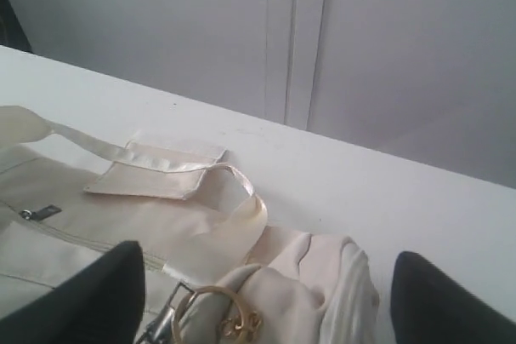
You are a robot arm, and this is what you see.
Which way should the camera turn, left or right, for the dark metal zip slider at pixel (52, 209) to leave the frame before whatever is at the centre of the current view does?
right

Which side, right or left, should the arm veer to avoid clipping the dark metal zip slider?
right

